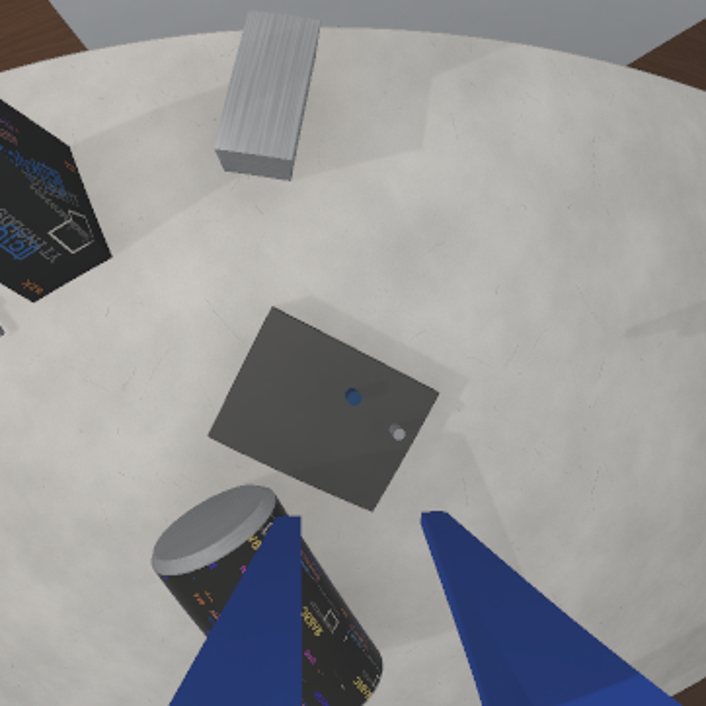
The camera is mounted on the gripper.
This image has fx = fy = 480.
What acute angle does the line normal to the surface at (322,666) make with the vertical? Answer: About 27 degrees
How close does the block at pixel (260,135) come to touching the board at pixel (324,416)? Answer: About 6.1 cm
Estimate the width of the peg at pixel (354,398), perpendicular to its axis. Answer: About 0.7 cm
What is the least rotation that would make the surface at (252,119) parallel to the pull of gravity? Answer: About 90 degrees
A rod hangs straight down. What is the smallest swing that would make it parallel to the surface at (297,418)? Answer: About 90 degrees
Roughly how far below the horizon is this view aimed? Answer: About 79 degrees
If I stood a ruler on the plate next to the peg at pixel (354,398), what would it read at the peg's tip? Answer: About 0.8 cm
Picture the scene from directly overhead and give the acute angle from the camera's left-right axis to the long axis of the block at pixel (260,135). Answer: About 80 degrees
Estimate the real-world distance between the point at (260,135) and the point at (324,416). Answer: About 12.8 cm
